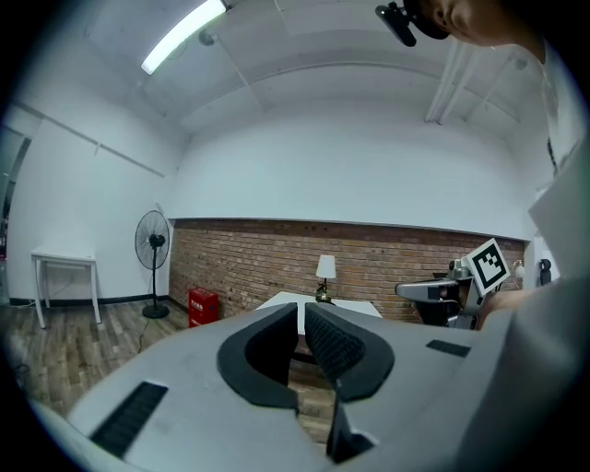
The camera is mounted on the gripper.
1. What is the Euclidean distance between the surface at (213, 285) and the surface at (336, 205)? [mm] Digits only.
1675
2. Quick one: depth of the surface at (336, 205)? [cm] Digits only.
115.6
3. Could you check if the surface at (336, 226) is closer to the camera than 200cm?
Yes.
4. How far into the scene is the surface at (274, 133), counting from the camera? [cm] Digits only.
145.3
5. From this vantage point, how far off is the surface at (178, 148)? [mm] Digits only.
1818
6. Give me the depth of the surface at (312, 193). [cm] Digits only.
122.4
